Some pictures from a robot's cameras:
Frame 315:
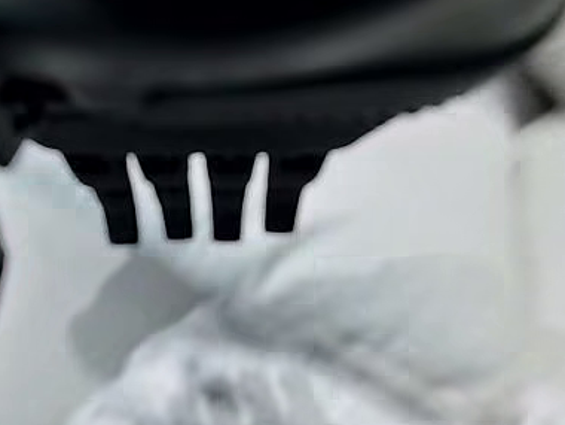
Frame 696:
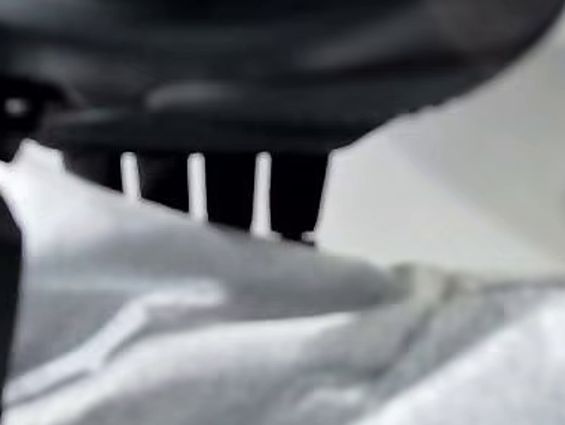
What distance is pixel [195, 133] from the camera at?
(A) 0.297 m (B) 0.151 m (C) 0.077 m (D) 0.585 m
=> (C)
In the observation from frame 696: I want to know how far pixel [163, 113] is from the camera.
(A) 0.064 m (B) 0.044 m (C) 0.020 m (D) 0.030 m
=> (A)
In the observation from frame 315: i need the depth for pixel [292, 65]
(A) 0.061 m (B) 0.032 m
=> (A)
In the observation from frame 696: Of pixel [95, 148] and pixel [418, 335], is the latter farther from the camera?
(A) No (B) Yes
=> (B)
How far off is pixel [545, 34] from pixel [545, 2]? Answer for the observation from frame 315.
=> 0.008 m.
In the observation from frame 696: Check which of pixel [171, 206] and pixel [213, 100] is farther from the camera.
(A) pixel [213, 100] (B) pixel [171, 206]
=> (B)
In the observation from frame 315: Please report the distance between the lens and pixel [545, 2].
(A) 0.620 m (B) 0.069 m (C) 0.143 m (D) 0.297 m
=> (B)
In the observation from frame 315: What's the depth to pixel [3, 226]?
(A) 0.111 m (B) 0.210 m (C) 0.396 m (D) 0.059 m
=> (C)
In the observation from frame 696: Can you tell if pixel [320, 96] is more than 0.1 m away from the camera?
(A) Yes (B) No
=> (B)
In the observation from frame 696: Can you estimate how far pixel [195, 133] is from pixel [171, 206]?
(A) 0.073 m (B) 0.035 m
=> (B)
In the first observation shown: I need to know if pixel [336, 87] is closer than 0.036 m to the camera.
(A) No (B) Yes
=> (A)
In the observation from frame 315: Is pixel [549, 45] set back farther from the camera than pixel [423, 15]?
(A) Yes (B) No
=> (A)
